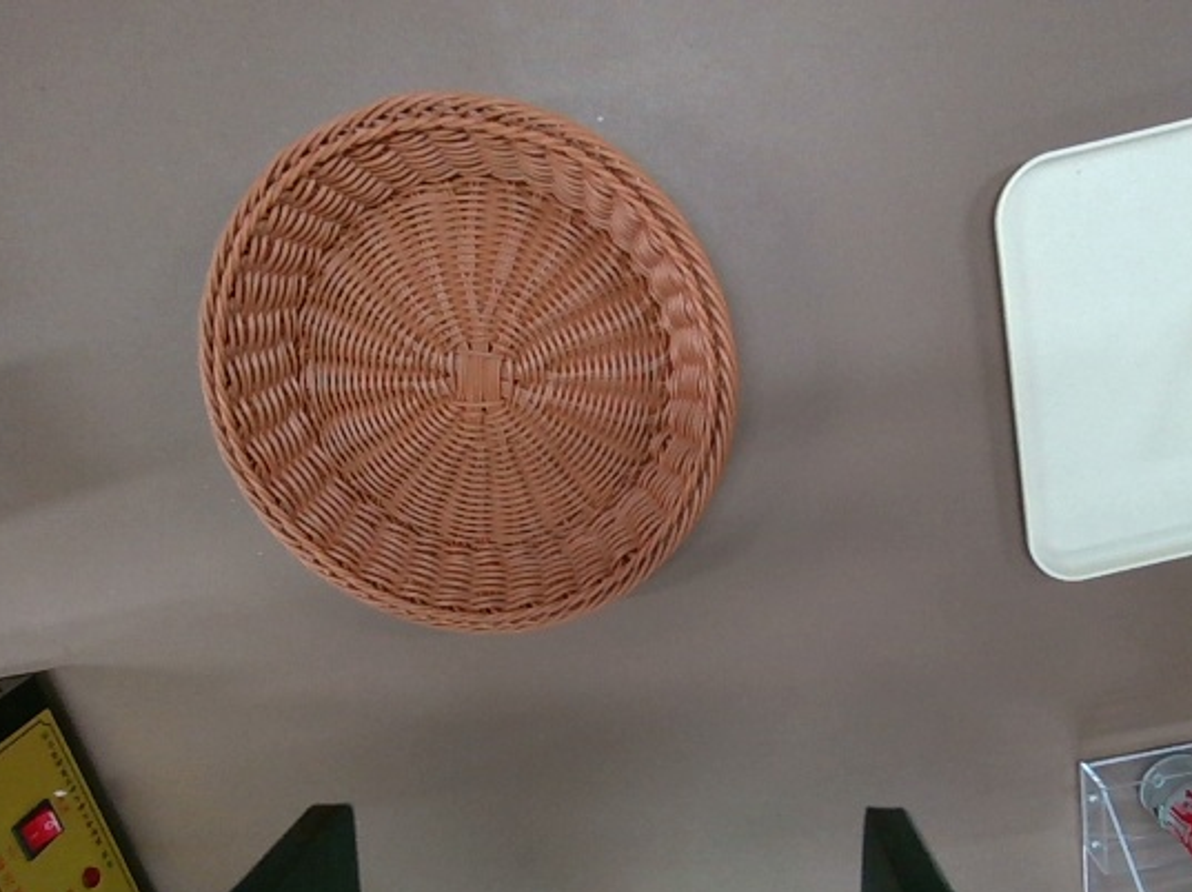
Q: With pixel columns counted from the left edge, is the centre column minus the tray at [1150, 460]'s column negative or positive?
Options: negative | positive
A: negative
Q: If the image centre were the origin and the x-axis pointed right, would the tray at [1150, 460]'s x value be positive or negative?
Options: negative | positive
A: positive
